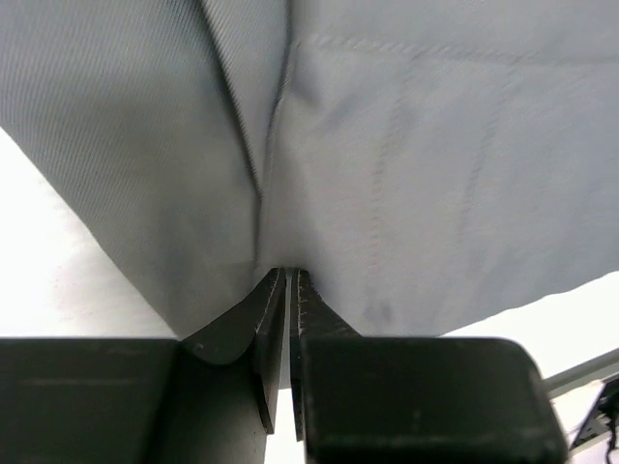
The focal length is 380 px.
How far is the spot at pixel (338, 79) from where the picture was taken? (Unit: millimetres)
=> 129
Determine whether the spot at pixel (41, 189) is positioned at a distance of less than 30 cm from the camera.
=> Yes
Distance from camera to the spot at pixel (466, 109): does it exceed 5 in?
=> Yes
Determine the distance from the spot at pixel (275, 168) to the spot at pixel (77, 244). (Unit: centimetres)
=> 7.5
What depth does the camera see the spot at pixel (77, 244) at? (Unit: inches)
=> 5.2
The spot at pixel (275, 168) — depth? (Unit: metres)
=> 0.139
